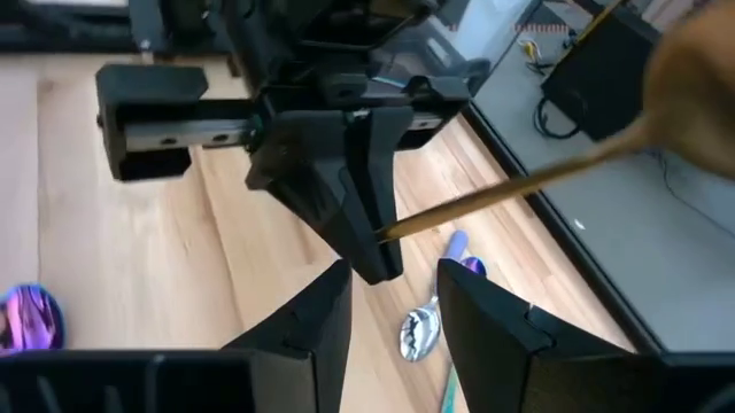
in-plane offset from the gripper's centerline to the silver-bowled spoon at pixel column 422, row 322 = Right: 43 mm, down: 172 mm.
estimated depth of the silver-bowled spoon at pixel column 422, row 322 = 357 mm.
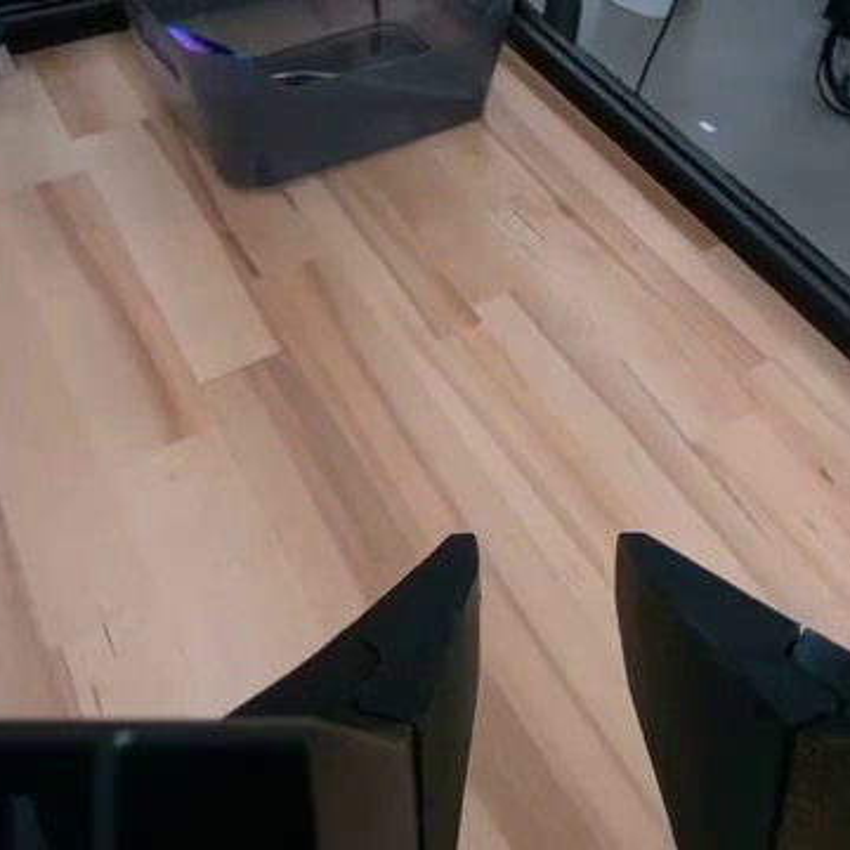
in-plane offset from the gripper's centerline to the dark bin at pixel column 305, row 83 = Left: 110 mm, up: 87 mm.
estimated depth of the dark bin at pixel column 305, row 83 = 417 mm.
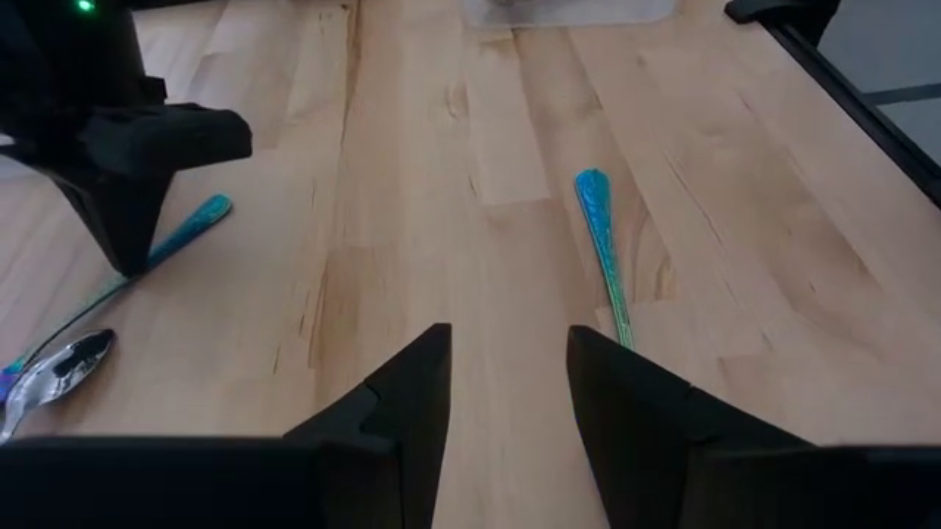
in-plane offset from the gripper's centerline to the teal-handled spoon at pixel column 593, row 185 = Right: 61 mm, up: 5 mm.
estimated depth of the teal-handled spoon at pixel column 593, row 185 = 284 mm.
